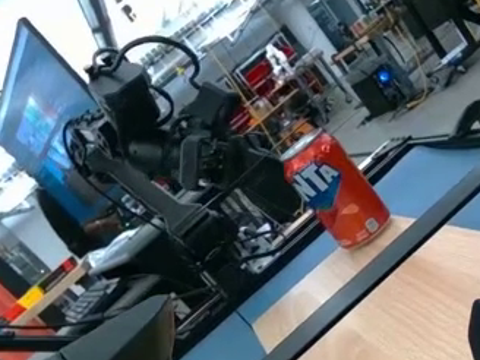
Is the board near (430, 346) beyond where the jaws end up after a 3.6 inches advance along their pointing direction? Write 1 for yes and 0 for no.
1

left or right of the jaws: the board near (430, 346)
right

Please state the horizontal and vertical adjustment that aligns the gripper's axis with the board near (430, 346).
2.8 inches right, 4.0 inches down

